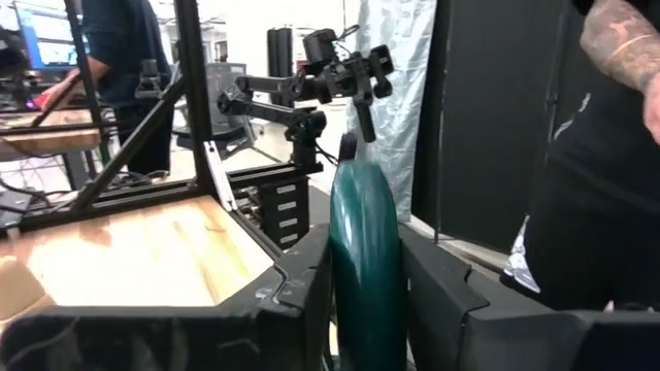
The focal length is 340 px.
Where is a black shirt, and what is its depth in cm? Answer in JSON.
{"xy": [120, 22], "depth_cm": 148.1}
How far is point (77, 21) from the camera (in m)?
1.457
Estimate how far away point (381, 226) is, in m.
0.091
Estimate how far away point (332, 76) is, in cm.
63.6
